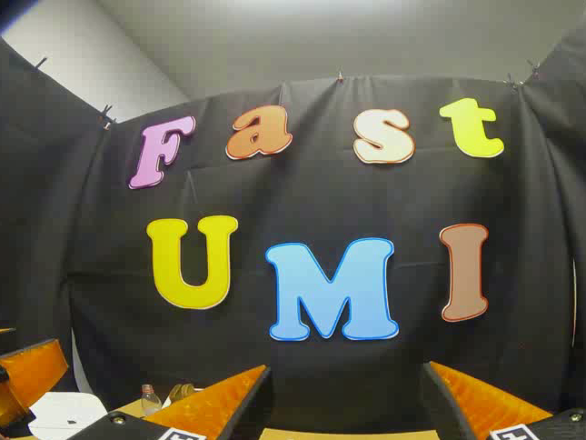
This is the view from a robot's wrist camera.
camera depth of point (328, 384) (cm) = 68.6
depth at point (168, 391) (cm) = 75.6
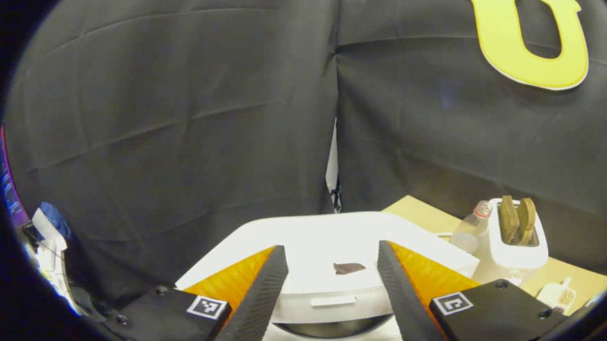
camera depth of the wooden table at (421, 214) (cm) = 63.6
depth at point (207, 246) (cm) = 74.3
